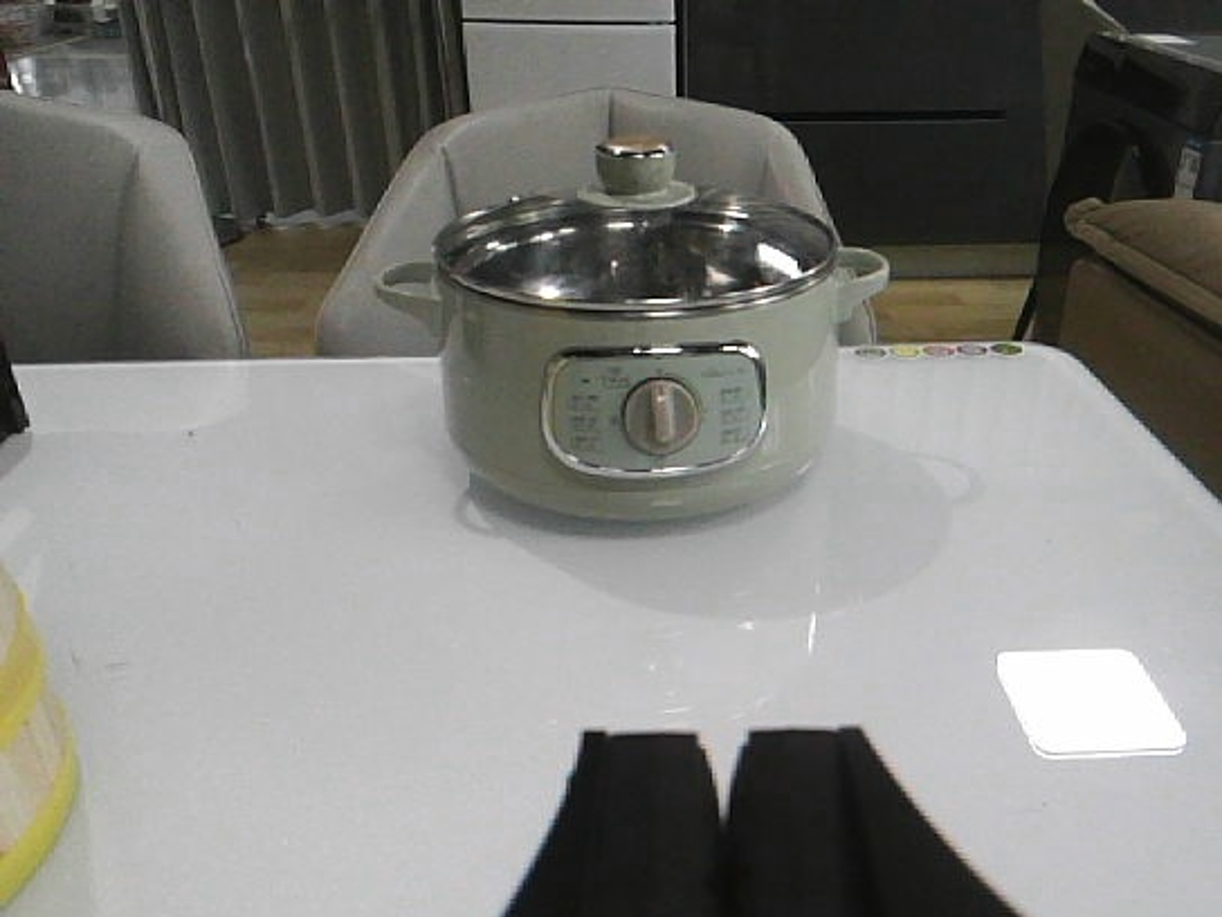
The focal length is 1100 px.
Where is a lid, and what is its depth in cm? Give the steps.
Position in the image: (641, 246)
Endpoints: (450, 225), (827, 225)
Span in the image = 827 − 450 = 377 px
Real span ≈ 23.2 cm
Depth = focal length × real span / span in the image = 1100 × 23.2 / 377 = 67.7 cm
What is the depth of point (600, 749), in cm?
11.3
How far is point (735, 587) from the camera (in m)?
0.599
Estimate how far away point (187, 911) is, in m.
0.409
